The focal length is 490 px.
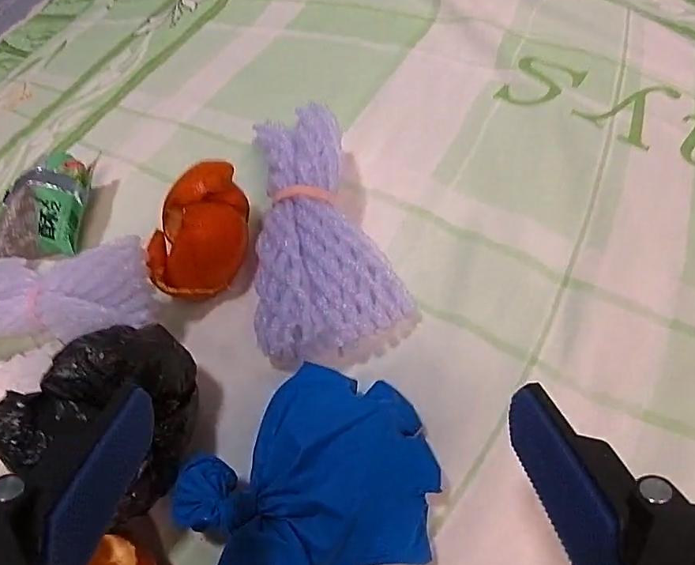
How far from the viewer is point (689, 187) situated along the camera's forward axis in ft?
0.672

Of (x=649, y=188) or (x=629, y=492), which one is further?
(x=649, y=188)

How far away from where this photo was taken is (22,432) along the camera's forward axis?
0.127m

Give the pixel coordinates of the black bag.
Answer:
[103,390]

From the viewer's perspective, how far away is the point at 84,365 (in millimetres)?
148

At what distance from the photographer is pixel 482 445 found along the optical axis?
6.70 inches

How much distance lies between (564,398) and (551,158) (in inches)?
5.05

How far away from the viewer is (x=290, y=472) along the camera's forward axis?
144 millimetres

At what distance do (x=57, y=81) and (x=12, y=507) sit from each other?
505 millimetres

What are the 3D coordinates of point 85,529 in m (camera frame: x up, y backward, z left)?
(-0.048, -0.074, 0.049)

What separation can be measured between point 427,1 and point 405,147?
16.7 cm

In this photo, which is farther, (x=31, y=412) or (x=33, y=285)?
(x=33, y=285)

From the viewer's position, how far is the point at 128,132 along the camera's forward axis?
0.329 m

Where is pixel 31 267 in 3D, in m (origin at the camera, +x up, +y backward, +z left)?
(0.006, -0.239, 0.183)

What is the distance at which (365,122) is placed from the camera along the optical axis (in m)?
0.276

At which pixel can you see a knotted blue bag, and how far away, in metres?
[334, 491], 0.139 metres

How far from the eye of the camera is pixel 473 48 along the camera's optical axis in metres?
0.292

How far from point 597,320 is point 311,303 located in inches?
4.73

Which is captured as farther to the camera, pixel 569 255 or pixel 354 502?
pixel 569 255
